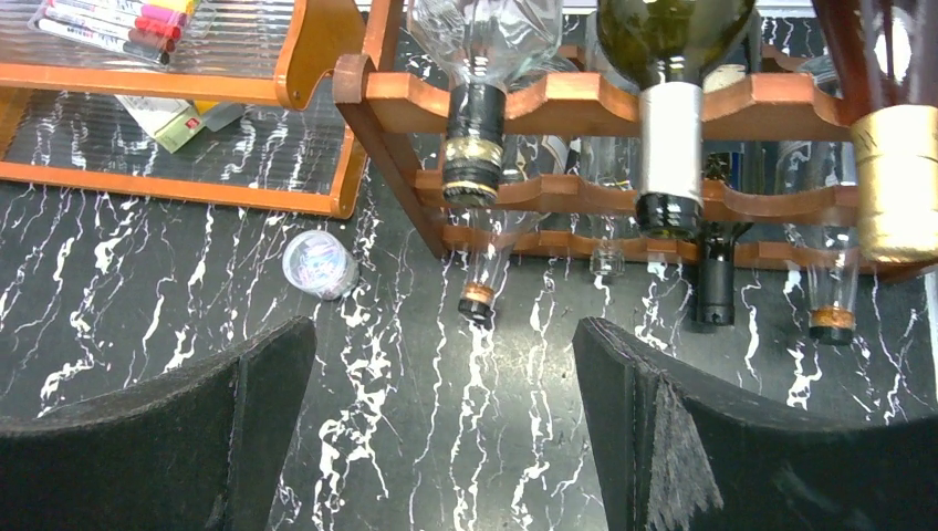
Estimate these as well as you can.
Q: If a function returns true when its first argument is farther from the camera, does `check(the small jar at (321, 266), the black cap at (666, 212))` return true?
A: yes
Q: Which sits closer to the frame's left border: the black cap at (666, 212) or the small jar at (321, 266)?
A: the small jar
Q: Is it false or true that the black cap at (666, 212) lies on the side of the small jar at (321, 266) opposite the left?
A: true
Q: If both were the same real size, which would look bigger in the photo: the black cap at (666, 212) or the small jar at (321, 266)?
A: the black cap
